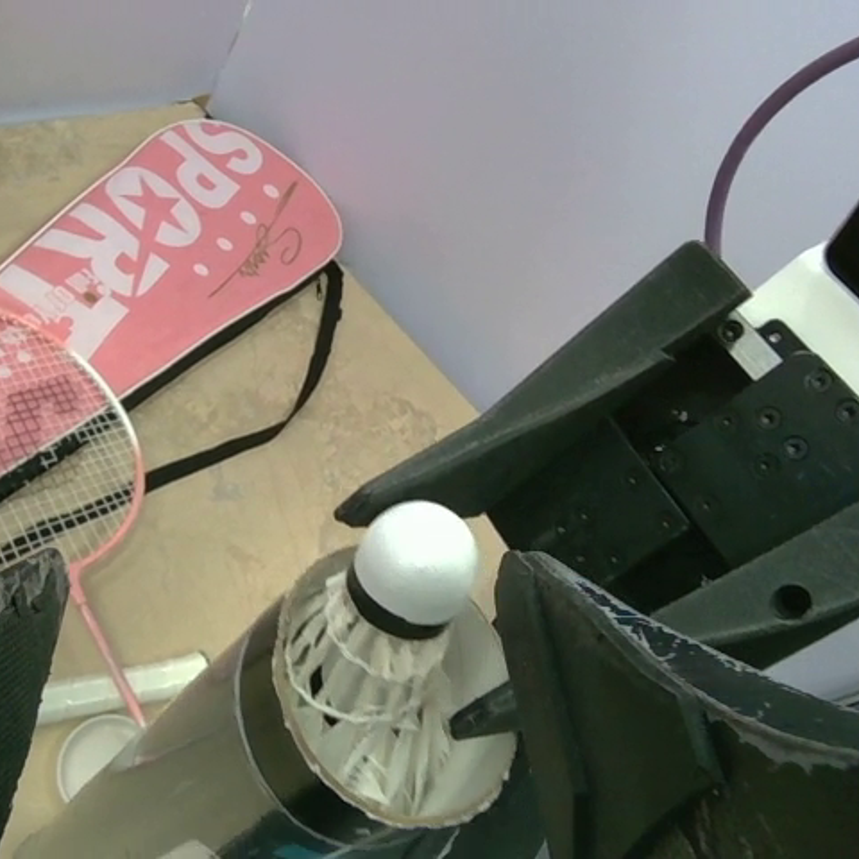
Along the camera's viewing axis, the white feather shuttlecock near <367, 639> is 16.2 centimeters out.
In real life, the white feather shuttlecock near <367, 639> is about 6.4 centimeters long.
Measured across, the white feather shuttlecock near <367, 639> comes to 3.5 centimeters.
